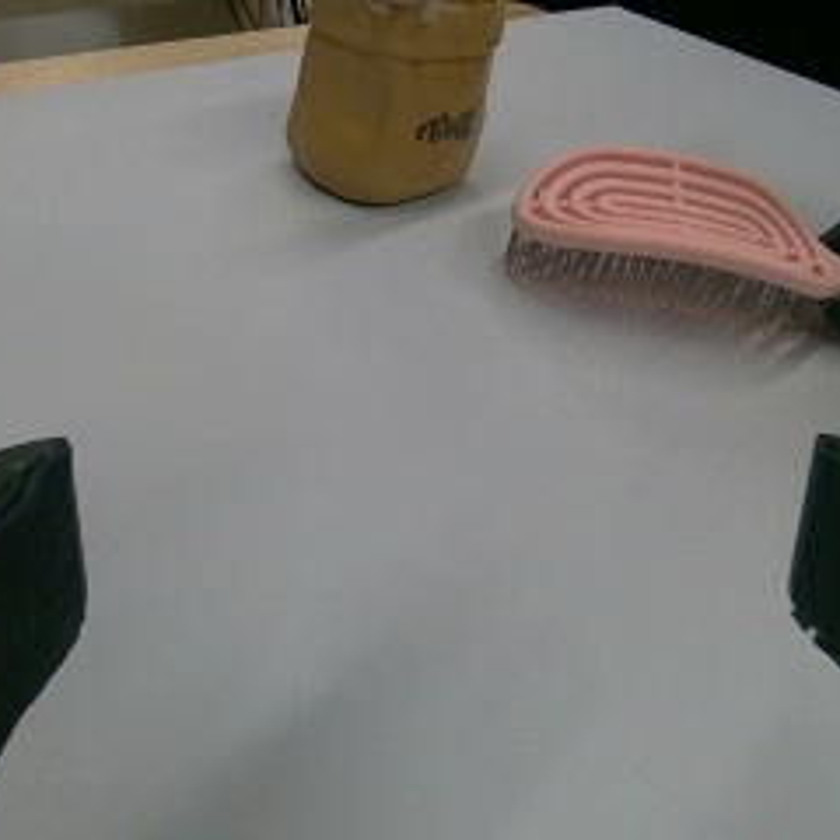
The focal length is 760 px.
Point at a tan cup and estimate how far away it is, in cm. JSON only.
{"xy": [397, 61], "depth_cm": 27.9}
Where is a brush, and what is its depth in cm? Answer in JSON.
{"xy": [652, 229], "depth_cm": 26.9}
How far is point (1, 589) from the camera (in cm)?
7.2
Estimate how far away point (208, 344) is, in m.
0.238
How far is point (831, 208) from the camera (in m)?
0.377
